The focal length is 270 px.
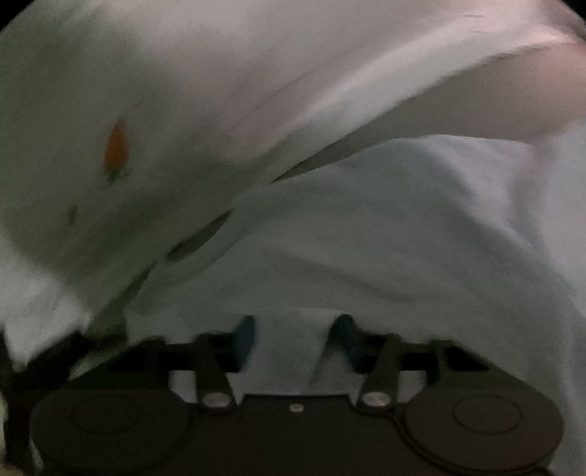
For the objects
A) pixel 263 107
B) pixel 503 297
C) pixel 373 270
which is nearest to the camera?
pixel 503 297

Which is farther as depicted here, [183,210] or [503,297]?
[183,210]

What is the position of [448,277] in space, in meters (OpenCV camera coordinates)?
(0.086, 0.013, 0.140)

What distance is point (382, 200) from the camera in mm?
185

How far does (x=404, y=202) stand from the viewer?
0.576 ft

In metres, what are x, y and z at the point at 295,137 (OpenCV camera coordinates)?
(-0.004, -0.127, 0.276)

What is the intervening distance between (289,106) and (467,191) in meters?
0.195

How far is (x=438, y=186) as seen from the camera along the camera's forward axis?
161mm

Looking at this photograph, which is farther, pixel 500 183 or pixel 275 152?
pixel 275 152

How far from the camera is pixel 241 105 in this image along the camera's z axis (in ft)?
0.802

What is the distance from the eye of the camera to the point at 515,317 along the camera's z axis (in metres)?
0.105

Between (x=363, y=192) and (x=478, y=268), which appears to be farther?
(x=363, y=192)

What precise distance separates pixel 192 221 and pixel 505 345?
0.331m

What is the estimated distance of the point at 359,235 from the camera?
18.3 centimetres

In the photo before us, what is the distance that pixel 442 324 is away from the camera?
0.129 metres

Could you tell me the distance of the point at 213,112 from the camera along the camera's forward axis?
0.244m

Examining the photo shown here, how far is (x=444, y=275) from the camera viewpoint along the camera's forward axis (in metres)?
0.142

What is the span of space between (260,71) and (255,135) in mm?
72

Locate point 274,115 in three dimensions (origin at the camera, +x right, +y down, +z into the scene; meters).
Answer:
(-0.025, -0.146, 0.259)

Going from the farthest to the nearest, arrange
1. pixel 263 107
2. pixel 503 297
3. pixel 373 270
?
pixel 263 107 > pixel 373 270 > pixel 503 297

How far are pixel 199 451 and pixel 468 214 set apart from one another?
0.171 m

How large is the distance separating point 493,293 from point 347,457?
12.5cm
